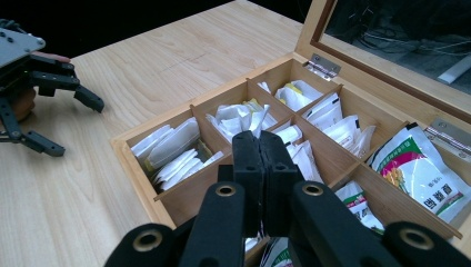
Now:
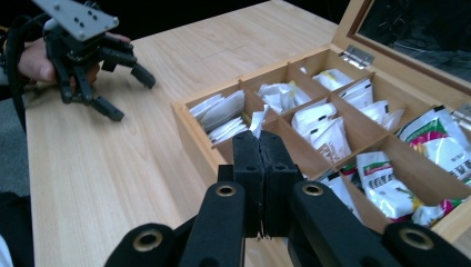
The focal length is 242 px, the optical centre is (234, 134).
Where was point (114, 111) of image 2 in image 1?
[52, 147]
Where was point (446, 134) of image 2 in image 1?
[420, 154]
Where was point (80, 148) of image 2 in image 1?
[12, 194]
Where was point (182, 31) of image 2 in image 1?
[138, 41]
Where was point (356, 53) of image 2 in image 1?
[321, 63]
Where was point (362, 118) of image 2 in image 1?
[330, 142]
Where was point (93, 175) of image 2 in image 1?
[27, 228]
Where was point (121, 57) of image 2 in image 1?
[59, 80]
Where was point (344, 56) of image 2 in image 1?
[309, 66]
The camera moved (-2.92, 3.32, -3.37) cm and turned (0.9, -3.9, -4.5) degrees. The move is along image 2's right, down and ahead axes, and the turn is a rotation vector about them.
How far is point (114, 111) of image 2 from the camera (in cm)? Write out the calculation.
Match in image 1: (52, 147)
Lens distortion: small
Without the rotation = (52, 147) rotated by (-0.9, 3.9, 4.5) degrees = (76, 137)
Parallax in x = 76 − 114 = -38 px
Pixels from centre = 76 − 234 = -158 px
Depth = (focal length × move right − pixels from centre × move ahead) / parallax = (242 × (-2.92) − (-158) × (-3.37)) / (-38) = (-706.64 − 532.46) / (-38) = -1239.1 / (-38) = 32.6 cm
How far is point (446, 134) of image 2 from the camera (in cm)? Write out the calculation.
Match in image 1: (420, 154)
Lens distortion: small
Without the rotation = (420, 154) rotated by (-0.9, 3.9, 4.5) degrees = (446, 175)
Parallax in y = 175 − 134 = 41 px
Pixels from centre = 175 − 134 = 41 px
Depth = (focal length × move down − pixels from centre × move ahead) / parallax = (242 × 3.32 − 41 × (-3.37)) / 41 = (803.44 − (-138.17)) / 41 = 941.61 / 41 = 23.0 cm
